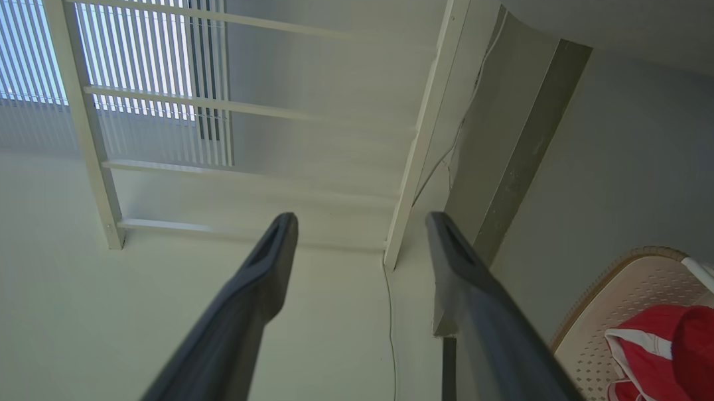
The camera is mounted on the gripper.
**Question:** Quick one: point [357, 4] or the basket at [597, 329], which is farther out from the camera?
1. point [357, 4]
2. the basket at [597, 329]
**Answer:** 1

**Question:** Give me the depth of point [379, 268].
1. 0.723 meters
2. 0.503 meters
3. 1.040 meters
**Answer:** 3

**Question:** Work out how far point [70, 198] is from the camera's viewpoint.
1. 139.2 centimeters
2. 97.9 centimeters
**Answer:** 2

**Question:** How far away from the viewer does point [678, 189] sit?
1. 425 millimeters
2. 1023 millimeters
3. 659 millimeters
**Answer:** 1

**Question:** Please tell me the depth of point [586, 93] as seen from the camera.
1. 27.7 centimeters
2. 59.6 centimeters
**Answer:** 2

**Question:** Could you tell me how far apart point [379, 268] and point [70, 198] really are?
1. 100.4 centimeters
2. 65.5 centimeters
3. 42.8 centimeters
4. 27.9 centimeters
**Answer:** 1

